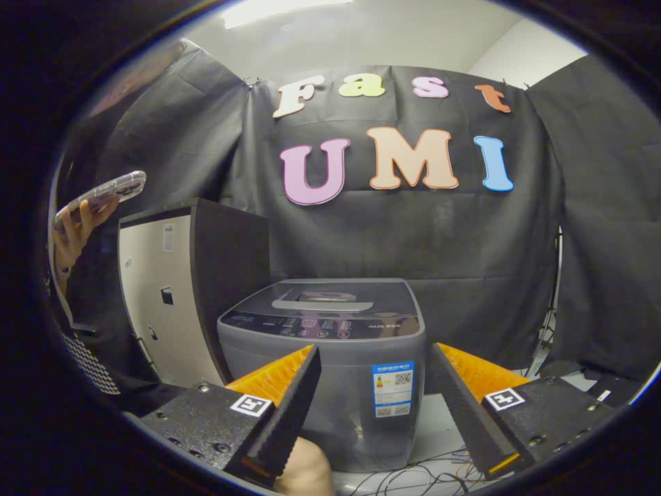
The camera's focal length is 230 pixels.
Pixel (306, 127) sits 36.5 centimetres from the camera.
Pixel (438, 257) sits 32.2 centimetres from the camera.
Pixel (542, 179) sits 27.1 centimetres from the camera.
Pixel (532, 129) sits 26.1 centimetres from the camera.
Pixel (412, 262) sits 33.3 centimetres from the camera.
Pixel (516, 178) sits 28.3 centimetres from the camera.
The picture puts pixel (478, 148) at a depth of 29.4 centimetres.
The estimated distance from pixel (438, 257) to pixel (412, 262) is 4.5 centimetres.
